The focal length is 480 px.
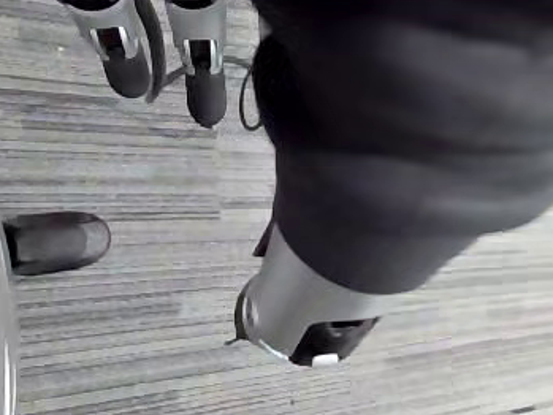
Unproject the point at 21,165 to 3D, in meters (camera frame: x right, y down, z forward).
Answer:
(-0.310, -0.051, 0.569)

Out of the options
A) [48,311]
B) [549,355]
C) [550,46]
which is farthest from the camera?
[549,355]

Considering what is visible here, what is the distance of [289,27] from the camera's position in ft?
0.225

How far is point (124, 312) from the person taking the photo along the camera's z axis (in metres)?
0.609

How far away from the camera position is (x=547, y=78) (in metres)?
0.063

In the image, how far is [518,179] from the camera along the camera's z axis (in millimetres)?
73

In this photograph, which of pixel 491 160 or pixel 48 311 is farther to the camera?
pixel 48 311

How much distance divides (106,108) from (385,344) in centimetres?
54.2

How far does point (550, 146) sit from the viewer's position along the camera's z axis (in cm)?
7.0

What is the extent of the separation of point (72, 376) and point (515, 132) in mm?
626

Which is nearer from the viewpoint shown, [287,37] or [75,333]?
[287,37]

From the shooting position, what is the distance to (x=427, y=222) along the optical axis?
0.074m

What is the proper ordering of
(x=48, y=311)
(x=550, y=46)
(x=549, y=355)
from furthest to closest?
(x=549, y=355)
(x=48, y=311)
(x=550, y=46)

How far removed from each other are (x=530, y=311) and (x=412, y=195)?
0.960 m

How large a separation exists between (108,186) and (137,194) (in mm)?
37

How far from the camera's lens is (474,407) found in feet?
2.757

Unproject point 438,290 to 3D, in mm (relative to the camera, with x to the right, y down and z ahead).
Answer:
(266, 138, 816)

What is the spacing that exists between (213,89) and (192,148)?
0.474 m

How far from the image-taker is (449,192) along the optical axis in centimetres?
7.2

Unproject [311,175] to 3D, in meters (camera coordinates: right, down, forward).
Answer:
(0.006, -0.005, 0.079)

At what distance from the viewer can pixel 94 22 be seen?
0.437 feet

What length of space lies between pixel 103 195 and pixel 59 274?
0.357 ft
